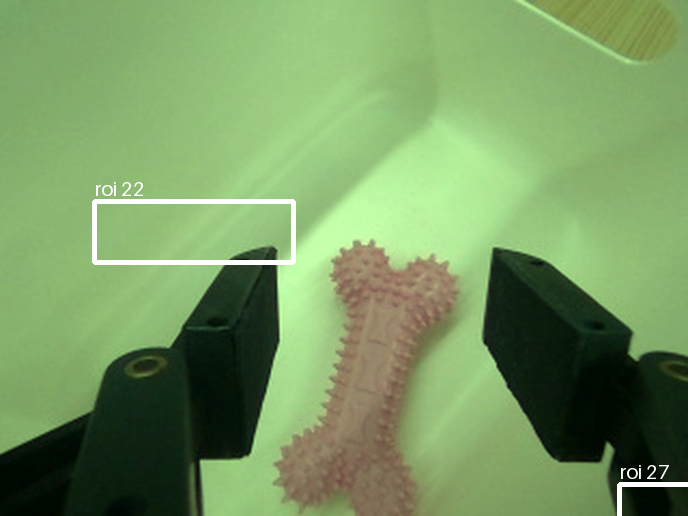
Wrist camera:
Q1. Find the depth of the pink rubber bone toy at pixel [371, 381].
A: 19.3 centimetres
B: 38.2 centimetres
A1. A: 19.3 centimetres

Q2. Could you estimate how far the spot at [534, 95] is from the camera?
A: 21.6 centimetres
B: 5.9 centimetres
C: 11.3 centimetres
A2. A: 21.6 centimetres

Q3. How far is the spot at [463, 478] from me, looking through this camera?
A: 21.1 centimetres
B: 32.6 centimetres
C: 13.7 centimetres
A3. A: 21.1 centimetres

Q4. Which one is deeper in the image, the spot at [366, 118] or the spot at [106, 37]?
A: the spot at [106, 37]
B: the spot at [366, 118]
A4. B: the spot at [366, 118]

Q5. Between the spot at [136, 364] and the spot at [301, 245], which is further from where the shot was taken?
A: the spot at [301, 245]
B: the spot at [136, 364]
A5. A: the spot at [301, 245]

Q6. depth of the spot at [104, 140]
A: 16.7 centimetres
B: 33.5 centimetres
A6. A: 16.7 centimetres

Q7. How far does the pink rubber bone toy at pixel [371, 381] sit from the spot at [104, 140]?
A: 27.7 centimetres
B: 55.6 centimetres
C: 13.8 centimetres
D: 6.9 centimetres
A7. C: 13.8 centimetres

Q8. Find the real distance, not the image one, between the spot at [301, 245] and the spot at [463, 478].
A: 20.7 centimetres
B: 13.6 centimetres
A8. B: 13.6 centimetres

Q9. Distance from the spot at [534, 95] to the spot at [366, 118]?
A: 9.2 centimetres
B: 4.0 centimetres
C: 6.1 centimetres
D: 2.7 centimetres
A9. A: 9.2 centimetres

